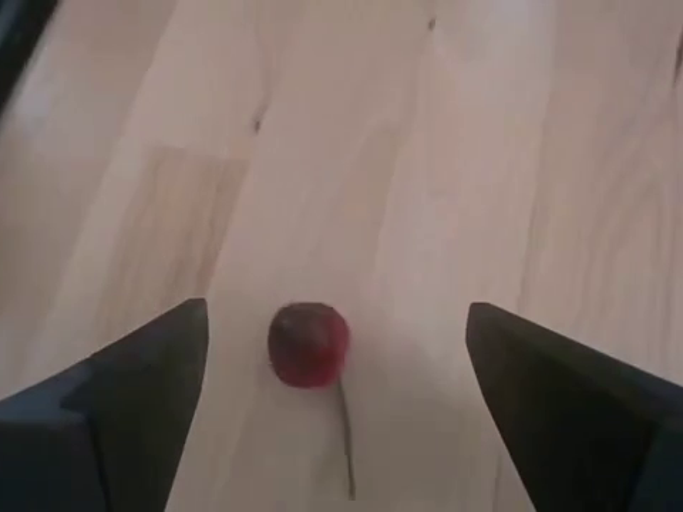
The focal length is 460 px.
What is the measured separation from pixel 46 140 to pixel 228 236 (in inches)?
2.81

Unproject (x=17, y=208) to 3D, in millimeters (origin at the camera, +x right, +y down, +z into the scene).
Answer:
(-102, -15, 135)

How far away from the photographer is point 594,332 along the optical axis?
0.14 m

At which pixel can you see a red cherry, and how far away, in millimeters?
[308, 343], 118 millimeters

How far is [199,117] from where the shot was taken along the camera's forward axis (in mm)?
148

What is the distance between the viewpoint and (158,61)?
0.15 meters

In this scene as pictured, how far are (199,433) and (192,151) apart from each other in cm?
8.5

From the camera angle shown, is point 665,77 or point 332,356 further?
point 665,77

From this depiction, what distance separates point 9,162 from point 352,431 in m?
0.14

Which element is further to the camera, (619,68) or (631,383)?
(619,68)

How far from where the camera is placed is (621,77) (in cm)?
16.0

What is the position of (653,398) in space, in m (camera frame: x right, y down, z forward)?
(0.042, 0.019, 0.066)

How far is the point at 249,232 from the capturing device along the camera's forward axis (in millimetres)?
138

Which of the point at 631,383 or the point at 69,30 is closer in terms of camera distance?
the point at 631,383

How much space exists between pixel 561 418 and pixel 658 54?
0.14 m

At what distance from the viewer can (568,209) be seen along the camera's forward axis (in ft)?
0.48

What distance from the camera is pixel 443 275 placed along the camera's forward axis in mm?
137

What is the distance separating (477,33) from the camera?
162 millimetres
